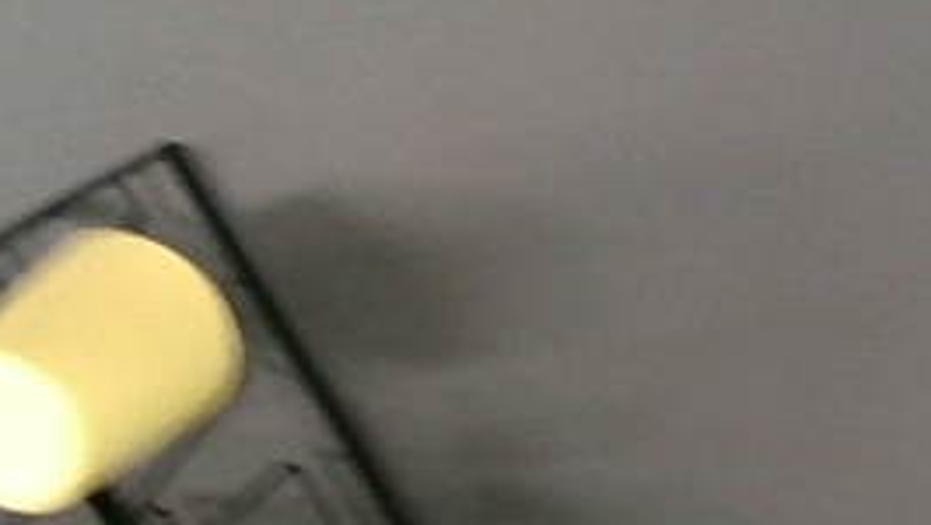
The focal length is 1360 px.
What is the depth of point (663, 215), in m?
0.52
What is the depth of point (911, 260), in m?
0.51
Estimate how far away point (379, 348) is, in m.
0.57
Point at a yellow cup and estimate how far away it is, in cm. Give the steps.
Location: (75, 369)
Edges: (3, 295), (151, 458)
Span in the image = √((151 - 3)² + (458 - 295)²) = 220 px
Physical span ≈ 7.2 cm
Distance = focal length · physical span / span in the image = 1360 · 7.2 / 220 = 44.5 cm
